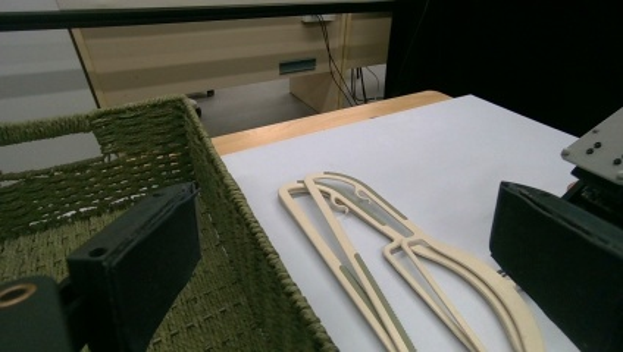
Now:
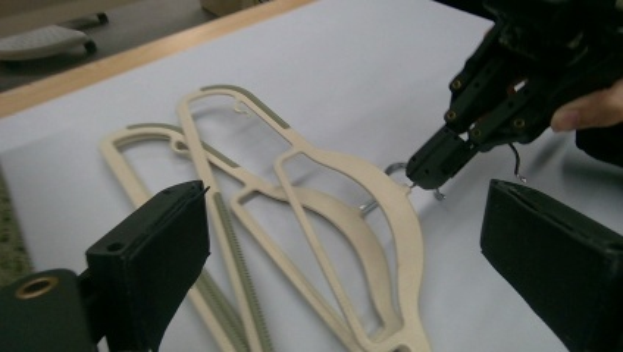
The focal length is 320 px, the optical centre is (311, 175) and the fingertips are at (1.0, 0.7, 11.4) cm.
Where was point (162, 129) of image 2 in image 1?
[323, 187]
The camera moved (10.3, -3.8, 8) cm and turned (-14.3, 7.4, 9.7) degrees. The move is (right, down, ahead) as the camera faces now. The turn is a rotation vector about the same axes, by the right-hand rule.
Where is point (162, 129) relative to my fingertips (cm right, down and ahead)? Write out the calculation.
In image 1: (323, 187)
Lens distortion: small
With the camera's turn undone = (323, 187) rotated by (14.3, -7.4, -9.7) degrees = (276, 108)
Parallax in x = 276 - 162 = 114 px
Pixels from centre = 276 - 311 = -35 px
Depth = (focal length * move right - pixels from centre * move ahead) / parallax = (320 * 10.3 - (-35) * 8) / 114 = (3296 - (-280)) / 114 = 3576 / 114 = 31.4 cm
Right of the camera ≈ -14.8 cm
Down from the camera ≈ -4.6 cm
Offset = (right, down, depth) - fingertips = (-14.8, -4.6, 31.4) - (1.0, 0.7, 11.4) = (-15.8, -5.3, 20.0) cm
Between the fingers? no
